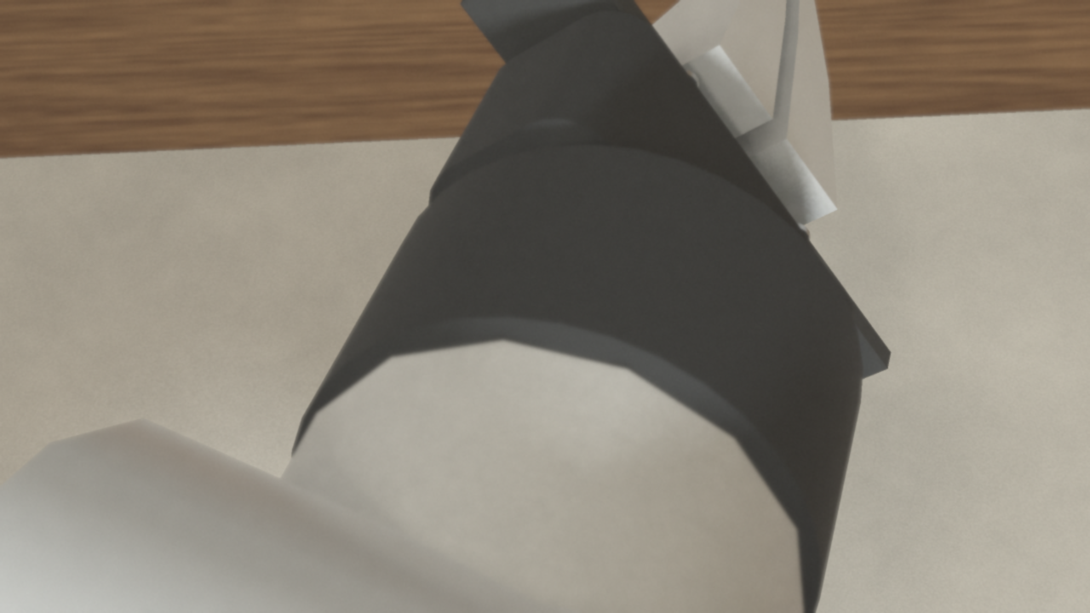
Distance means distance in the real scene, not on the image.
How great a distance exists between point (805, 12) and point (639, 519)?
0.18m

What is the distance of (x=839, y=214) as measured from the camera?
1.735 ft

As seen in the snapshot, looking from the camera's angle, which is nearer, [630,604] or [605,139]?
[630,604]

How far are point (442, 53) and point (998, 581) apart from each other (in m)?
1.24

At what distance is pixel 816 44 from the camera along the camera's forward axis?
368mm

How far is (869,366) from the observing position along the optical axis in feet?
1.11

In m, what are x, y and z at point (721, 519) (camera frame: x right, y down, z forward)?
(0.021, 0.025, 0.227)

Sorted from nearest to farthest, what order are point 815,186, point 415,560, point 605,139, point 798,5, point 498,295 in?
point 415,560, point 498,295, point 605,139, point 815,186, point 798,5

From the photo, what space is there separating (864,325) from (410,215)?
0.699ft

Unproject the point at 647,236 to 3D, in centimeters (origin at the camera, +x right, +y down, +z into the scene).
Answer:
(1.4, -0.9, 25.3)

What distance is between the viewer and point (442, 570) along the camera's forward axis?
0.661 feet

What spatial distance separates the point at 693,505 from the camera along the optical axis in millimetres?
225

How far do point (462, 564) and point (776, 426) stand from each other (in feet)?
0.18

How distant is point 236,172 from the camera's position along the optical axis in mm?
535

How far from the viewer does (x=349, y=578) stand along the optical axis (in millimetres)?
189

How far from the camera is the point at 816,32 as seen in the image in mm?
373

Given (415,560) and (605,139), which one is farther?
(605,139)

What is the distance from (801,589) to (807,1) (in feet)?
0.54

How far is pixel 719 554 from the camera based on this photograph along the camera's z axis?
224mm

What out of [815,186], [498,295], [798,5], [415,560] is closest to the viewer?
[415,560]

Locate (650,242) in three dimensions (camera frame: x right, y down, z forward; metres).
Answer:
(0.014, -0.009, 0.253)

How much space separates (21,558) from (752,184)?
161mm
